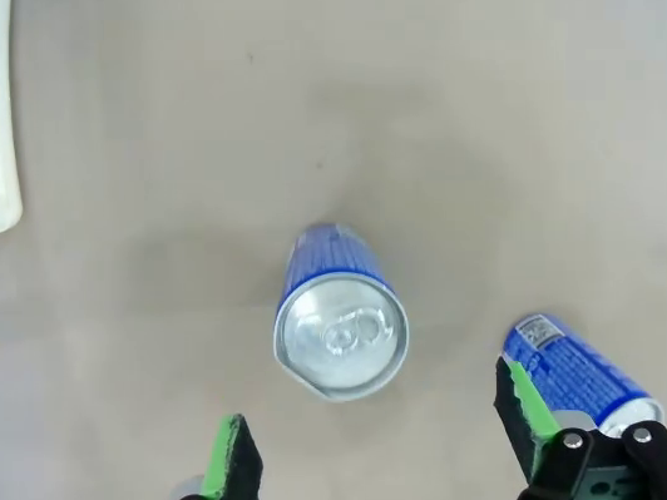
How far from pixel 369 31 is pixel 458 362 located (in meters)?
0.24

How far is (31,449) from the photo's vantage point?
0.33 m

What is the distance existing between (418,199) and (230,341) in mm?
162

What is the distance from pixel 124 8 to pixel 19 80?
0.315 feet

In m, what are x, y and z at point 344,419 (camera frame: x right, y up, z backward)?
(0.007, -0.128, -0.326)

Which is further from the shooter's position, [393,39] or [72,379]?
[72,379]

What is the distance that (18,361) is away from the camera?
308 mm

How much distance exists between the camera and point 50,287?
29.6 centimetres

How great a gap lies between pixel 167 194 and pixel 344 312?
6.90 inches

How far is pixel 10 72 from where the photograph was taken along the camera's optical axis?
0.26 meters

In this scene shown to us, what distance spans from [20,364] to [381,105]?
0.35m

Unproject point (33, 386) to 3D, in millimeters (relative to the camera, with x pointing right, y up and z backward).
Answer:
(-256, -110, -313)

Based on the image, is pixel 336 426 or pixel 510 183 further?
pixel 336 426

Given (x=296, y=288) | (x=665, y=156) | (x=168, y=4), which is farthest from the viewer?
(x=665, y=156)

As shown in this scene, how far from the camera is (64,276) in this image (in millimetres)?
294

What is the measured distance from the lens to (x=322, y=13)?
0.864 ft

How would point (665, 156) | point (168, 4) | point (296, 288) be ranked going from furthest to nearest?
point (665, 156) > point (168, 4) > point (296, 288)

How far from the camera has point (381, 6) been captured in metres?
0.26

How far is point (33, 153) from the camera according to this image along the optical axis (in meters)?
0.27

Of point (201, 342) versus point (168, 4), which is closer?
point (168, 4)

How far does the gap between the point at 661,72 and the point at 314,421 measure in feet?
1.28

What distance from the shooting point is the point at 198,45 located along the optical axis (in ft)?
0.87

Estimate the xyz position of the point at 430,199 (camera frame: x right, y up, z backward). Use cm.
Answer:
(6.3, 3.3, -29.2)
